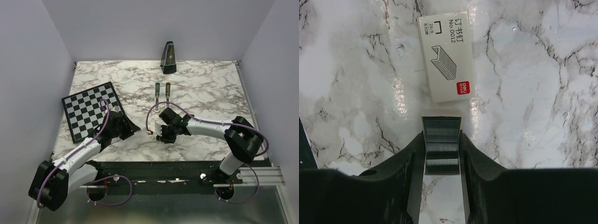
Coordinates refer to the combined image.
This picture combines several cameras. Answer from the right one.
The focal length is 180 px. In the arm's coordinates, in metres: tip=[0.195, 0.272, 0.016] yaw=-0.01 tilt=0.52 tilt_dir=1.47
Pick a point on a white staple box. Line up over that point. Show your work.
White staple box: pixel (448, 63)
Spot straight below the gripper: (442, 137)
Gap right in the picture ~ 0.005 m
Gap up in the picture ~ 0.059 m
Picture right, in the arm's axes = (cos(yaw), sin(yaw)) = (cos(-0.01), sin(-0.01)) = (1.000, -0.010)
Picture up, in the arm's axes = (-sin(yaw), cos(yaw)) = (0.010, 1.000)
Move = gap right * picture right + gap up * picture up = 0.005 * (1.000, -0.010) + 0.059 * (0.010, 1.000) = (0.006, 0.059) m
New position = tip + move = (0.195, 0.272) + (0.006, 0.059) = (0.201, 0.331) m
Distance to move = sqrt(0.006**2 + 0.059**2) = 0.059 m
Lined up to begin with (within 0.02 m)? 0.059 >= 0.02, so no
